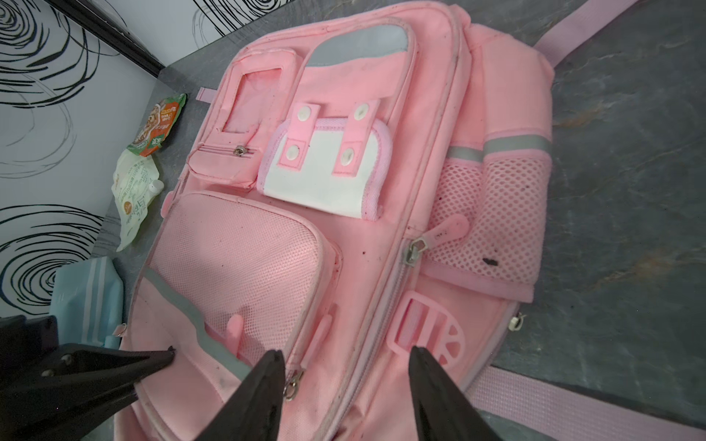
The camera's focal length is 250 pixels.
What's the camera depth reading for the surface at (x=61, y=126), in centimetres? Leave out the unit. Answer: 55.3
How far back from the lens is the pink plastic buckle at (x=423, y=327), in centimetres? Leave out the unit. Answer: 13.5
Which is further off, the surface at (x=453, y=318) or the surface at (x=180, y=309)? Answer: surface at (x=180, y=309)
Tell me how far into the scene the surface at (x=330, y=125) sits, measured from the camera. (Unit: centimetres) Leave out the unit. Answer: 19.5
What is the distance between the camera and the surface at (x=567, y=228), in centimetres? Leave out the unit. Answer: 16.4
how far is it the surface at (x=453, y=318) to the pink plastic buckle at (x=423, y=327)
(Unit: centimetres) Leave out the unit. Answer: 1.6
